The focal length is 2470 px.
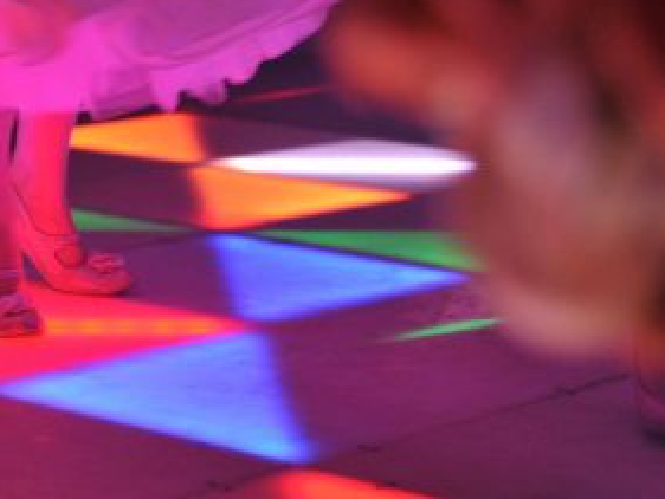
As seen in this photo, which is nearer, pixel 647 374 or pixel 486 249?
pixel 486 249

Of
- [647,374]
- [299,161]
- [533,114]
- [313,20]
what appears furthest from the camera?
[299,161]

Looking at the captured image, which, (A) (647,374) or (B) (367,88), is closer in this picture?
(B) (367,88)

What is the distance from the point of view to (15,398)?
2.82 metres

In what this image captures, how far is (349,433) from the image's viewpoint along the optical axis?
269 centimetres

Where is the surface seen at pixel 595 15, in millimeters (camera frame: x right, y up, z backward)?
(83, 74, -789)

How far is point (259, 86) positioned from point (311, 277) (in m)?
2.00

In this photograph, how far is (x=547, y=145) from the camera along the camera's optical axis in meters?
0.81

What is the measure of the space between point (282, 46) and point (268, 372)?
519 millimetres

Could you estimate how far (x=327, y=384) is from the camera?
2.90 m

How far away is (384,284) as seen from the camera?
346cm

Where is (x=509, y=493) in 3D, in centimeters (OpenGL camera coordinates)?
(18, -25, -250)

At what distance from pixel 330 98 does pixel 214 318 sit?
2050mm

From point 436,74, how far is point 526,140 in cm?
5

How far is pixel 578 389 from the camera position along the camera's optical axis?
9.54 ft

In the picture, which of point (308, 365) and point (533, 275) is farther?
point (308, 365)

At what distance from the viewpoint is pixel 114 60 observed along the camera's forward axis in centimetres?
313

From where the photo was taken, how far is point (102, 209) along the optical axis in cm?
399

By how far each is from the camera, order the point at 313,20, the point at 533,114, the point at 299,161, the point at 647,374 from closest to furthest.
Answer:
the point at 533,114 → the point at 647,374 → the point at 313,20 → the point at 299,161

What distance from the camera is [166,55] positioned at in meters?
3.13

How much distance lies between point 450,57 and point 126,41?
7.49 feet

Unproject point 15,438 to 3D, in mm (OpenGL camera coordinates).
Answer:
(-343, -205, -2659)

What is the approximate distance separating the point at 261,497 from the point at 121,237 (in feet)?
4.44
